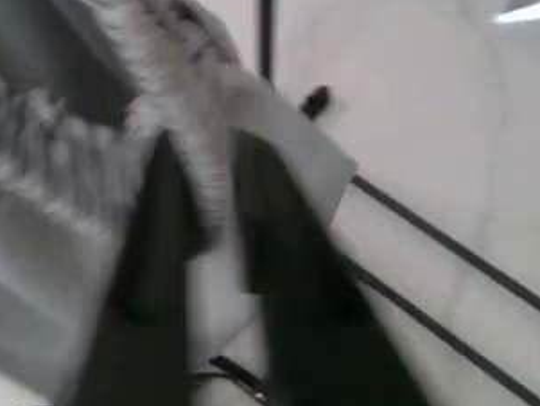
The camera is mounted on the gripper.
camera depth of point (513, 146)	46.5 in
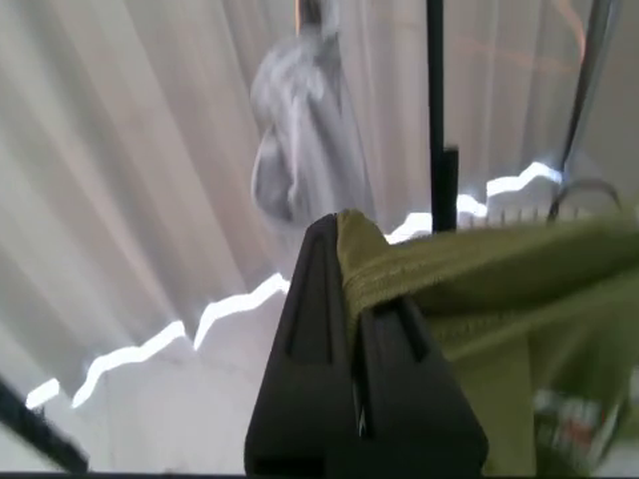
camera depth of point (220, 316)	58.0 in
